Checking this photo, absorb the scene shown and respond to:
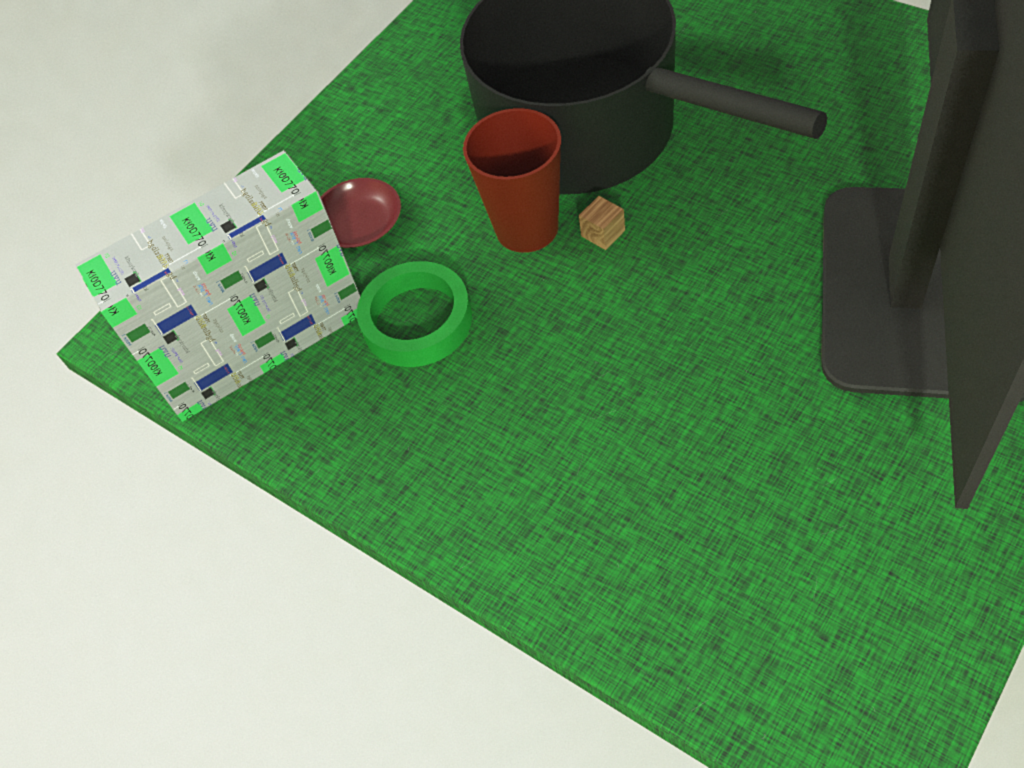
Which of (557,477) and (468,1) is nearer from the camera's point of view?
(557,477)

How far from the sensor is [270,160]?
2.917 feet

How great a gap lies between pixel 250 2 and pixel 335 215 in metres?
1.729

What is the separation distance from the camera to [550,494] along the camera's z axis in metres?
0.869

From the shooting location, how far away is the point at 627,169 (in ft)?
3.383

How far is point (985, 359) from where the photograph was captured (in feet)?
2.201

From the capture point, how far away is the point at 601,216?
0.985 meters

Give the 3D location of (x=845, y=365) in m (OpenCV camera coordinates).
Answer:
(0.273, -0.015, 0.887)

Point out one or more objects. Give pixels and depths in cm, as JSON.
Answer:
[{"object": "box", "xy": [226, 285], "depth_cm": 87.6}, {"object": "monitor", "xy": [953, 217], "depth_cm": 80.4}]

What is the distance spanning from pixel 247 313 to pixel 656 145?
0.418 m

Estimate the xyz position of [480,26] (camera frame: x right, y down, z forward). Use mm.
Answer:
(-31, -347, 1053)

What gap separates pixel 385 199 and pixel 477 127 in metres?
0.149

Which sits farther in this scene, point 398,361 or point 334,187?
point 334,187

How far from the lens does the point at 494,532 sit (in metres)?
0.857

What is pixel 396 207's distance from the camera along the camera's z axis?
41.12 inches

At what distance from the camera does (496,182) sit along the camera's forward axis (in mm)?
920

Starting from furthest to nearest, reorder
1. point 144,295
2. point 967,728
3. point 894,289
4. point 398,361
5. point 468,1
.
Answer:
point 468,1
point 398,361
point 894,289
point 144,295
point 967,728

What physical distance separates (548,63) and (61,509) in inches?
47.52
